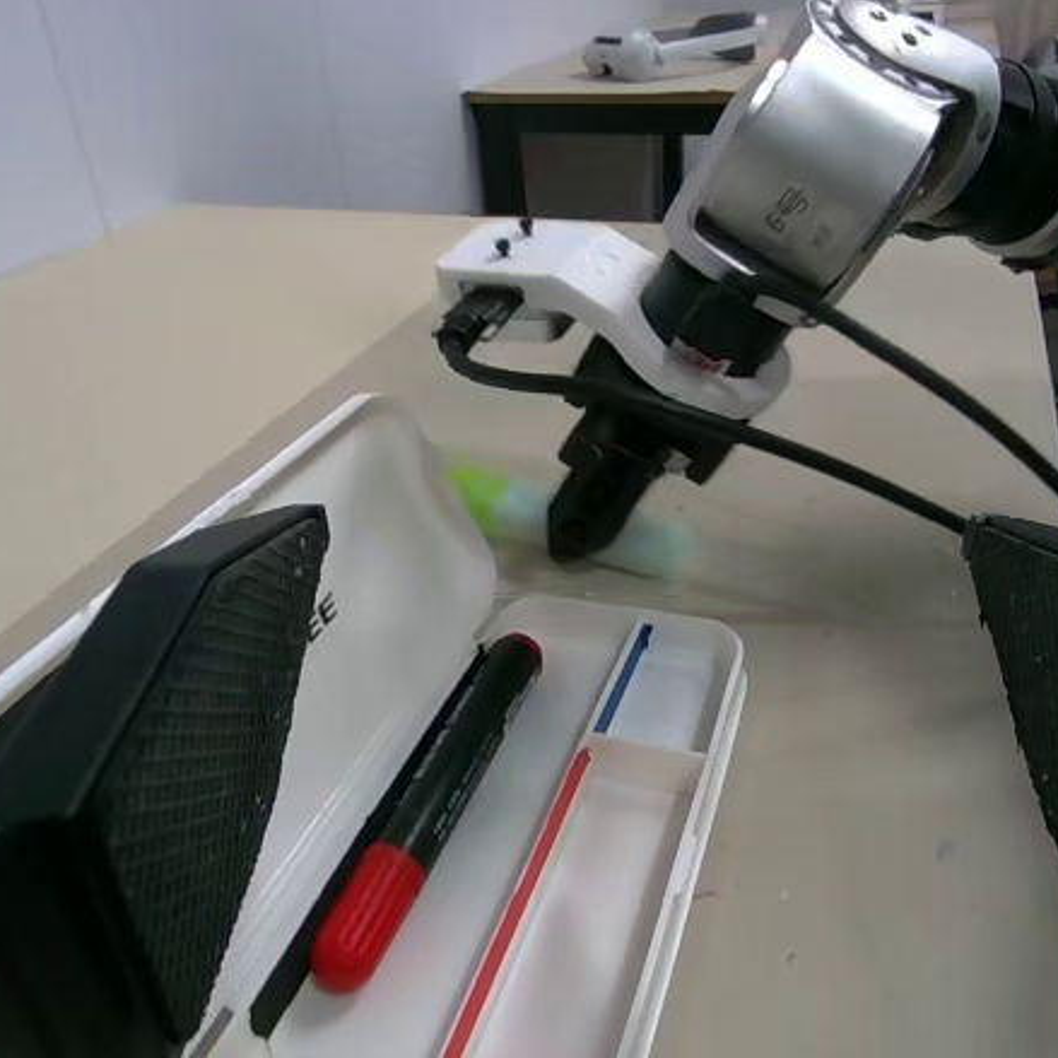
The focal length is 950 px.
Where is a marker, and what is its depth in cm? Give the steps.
Pixel: (389, 876)
Edge pixels: (401, 798), (453, 828)
Apparent span = √((453 - 401)² + (828 - 798)²) = 60 px
Physical span ≈ 1.6 cm
Depth = focal length · physical span / apparent span = 950 · 1.6 / 60 = 25.3 cm
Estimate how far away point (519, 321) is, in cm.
32.0
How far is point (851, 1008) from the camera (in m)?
0.21
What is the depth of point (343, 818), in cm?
25.4
